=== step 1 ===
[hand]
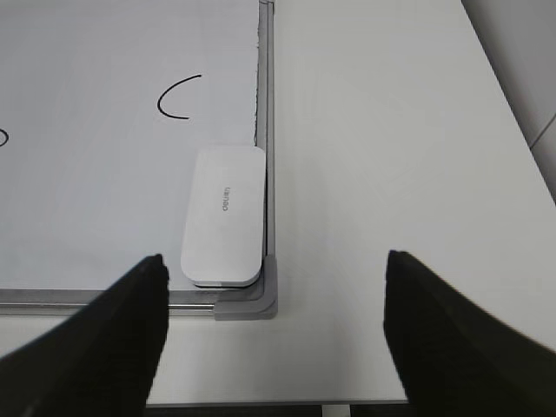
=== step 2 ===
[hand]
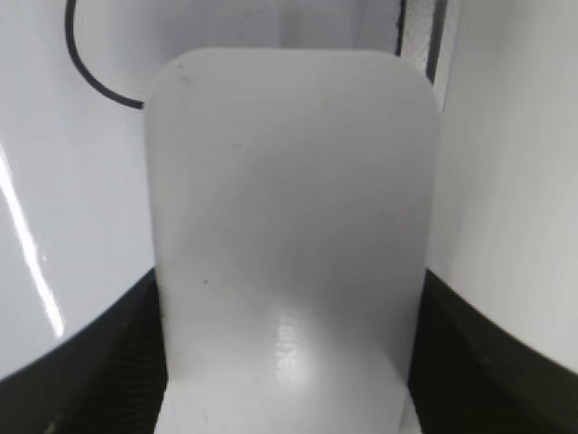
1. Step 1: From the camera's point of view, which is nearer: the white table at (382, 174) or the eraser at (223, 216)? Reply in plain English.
The eraser is in front.
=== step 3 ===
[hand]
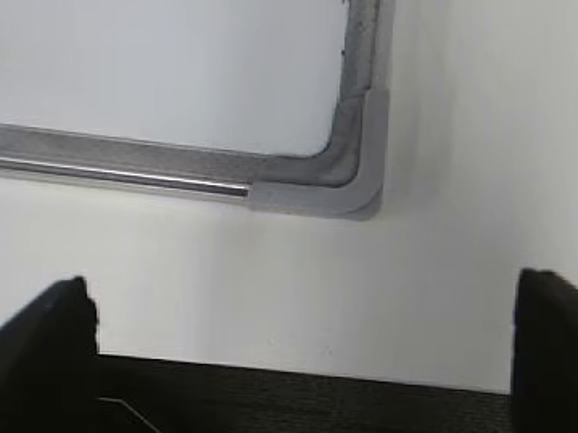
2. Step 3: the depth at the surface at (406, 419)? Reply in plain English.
Roughly 97.5 cm.
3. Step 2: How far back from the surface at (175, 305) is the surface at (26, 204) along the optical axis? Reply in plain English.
Looks like 7.3 cm.
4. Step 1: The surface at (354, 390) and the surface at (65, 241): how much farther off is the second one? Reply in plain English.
Estimated 4.8 cm.
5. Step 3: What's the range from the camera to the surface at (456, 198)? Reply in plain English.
Depth: 29.3 cm.
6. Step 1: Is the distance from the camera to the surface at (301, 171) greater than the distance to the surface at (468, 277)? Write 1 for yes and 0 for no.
1
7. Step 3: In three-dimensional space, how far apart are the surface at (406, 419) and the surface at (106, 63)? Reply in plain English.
Best guess: 77.7 cm.
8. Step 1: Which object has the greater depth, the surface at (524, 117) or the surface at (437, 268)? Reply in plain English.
The surface at (524, 117) lies farther out.
